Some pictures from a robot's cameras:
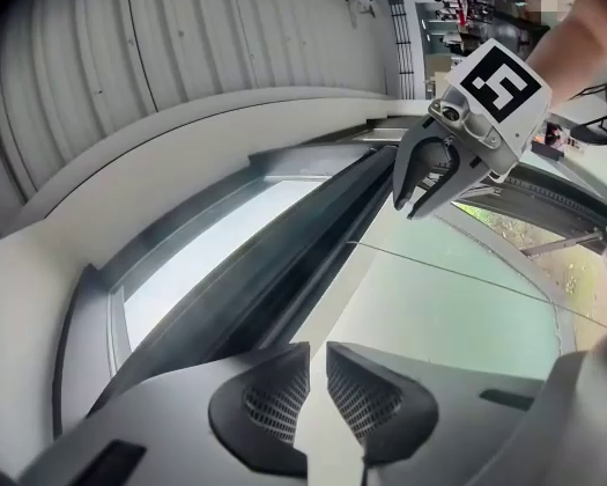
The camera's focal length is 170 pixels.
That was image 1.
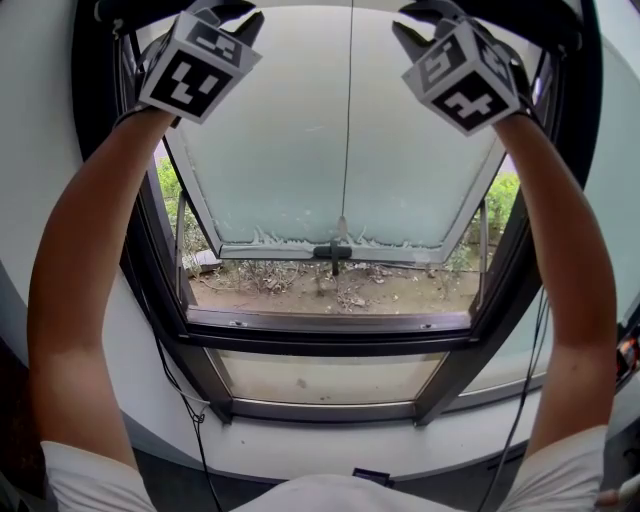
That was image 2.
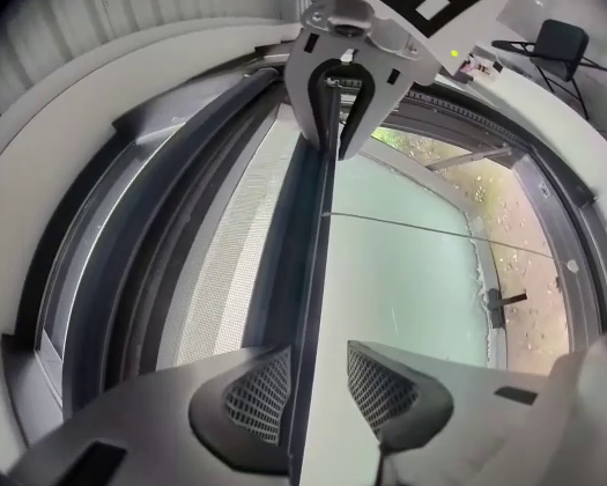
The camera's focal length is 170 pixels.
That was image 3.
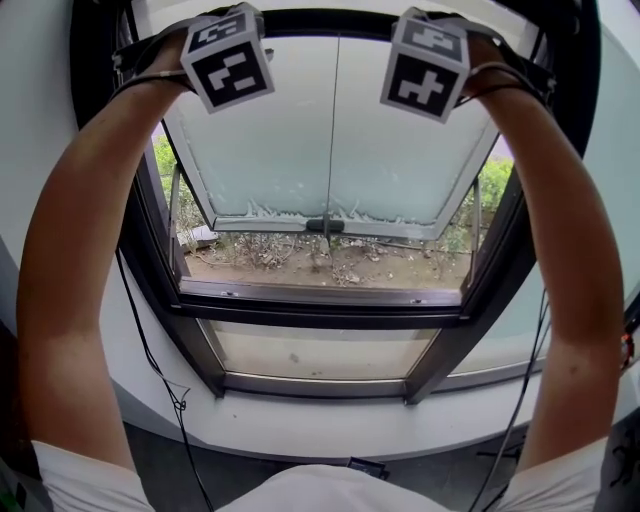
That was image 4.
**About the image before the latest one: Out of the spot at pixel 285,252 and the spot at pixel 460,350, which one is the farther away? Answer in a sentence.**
Depth comparison of the spot at pixel 285,252 and the spot at pixel 460,350: the farther is the spot at pixel 460,350.

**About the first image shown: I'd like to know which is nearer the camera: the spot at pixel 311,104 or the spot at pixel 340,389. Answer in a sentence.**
Of the spot at pixel 340,389 and the spot at pixel 311,104, the one nearer the lens is the spot at pixel 340,389.

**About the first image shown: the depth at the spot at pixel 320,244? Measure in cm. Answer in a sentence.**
Along the camera's viewing axis, the spot at pixel 320,244 is 19.7 centimetres out.

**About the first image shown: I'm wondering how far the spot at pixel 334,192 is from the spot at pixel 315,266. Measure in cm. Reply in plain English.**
Straight-line distance, the spot at pixel 315,266 to the spot at pixel 334,192: 13.2 centimetres.

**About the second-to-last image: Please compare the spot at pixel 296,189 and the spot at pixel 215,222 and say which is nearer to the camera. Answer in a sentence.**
Looking at the spot at pixel 296,189 and the spot at pixel 215,222, what sits nearer the lens is the spot at pixel 296,189.

